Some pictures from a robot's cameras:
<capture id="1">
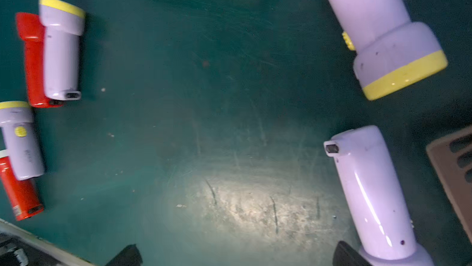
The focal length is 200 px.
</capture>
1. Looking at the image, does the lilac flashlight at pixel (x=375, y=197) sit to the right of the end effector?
Yes.
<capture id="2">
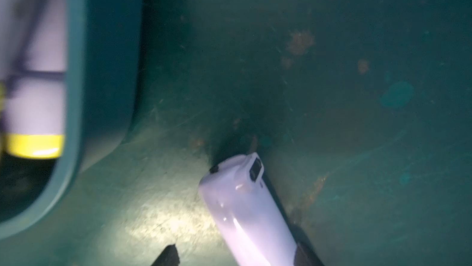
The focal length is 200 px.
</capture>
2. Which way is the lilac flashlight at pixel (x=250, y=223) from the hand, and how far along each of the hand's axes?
7 mm right, 5 mm up and 19 mm forward to reach the lilac flashlight at pixel (x=250, y=223).
